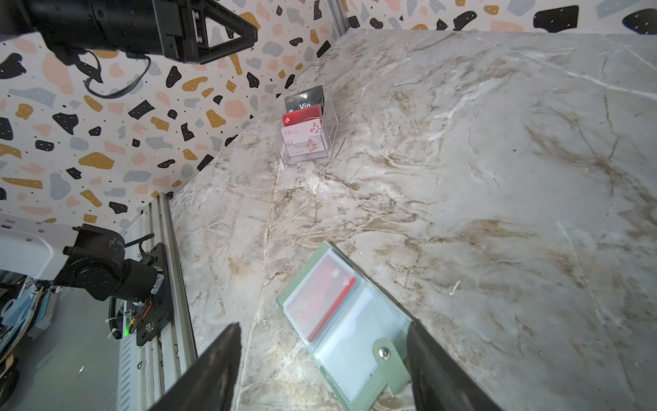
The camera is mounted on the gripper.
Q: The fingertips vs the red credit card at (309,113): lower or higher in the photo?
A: Lower
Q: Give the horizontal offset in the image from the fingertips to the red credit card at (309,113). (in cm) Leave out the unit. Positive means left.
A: 2
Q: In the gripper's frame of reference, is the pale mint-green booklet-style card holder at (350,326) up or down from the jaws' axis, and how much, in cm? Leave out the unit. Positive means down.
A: 14
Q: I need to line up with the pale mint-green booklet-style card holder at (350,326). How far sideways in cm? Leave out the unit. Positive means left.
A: -3
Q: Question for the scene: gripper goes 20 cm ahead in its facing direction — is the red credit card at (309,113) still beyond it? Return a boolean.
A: True
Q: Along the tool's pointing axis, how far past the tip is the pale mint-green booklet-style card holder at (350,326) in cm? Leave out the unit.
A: 11
